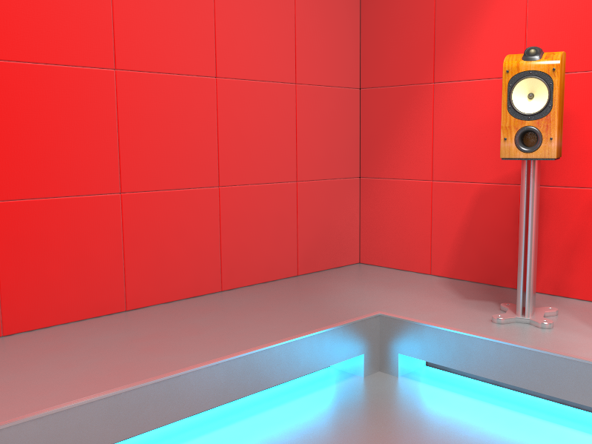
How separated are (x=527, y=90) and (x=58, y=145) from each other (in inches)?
70.3

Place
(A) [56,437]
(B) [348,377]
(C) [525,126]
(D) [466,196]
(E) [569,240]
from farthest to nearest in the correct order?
(D) [466,196] > (E) [569,240] > (B) [348,377] > (C) [525,126] > (A) [56,437]

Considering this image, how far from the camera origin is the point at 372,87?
143 inches

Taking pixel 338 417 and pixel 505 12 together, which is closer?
pixel 338 417

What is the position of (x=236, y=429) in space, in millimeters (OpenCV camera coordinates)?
(-200, 699, 2216)

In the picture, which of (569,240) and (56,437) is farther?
(569,240)

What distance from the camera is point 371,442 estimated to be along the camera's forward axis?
2.10m

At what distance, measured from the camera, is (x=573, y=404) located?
234cm

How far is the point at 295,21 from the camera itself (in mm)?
3331

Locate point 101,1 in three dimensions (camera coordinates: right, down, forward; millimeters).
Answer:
(-762, -867, 2622)

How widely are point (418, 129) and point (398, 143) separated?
15 cm

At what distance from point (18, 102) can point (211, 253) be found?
107 cm

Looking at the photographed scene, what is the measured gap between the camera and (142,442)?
2.13 m

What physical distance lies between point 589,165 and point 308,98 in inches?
55.8

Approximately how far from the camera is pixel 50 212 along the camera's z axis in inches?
100

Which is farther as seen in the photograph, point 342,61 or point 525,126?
point 342,61

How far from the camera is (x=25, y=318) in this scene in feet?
8.27

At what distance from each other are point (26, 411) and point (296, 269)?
6.11ft

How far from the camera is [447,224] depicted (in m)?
3.36

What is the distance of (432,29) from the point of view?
10.9ft

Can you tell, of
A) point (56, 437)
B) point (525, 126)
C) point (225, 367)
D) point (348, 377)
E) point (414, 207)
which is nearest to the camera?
point (56, 437)

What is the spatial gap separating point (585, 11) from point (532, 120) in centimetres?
57

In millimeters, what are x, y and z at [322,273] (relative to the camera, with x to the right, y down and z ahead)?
(143, 280, 3539)
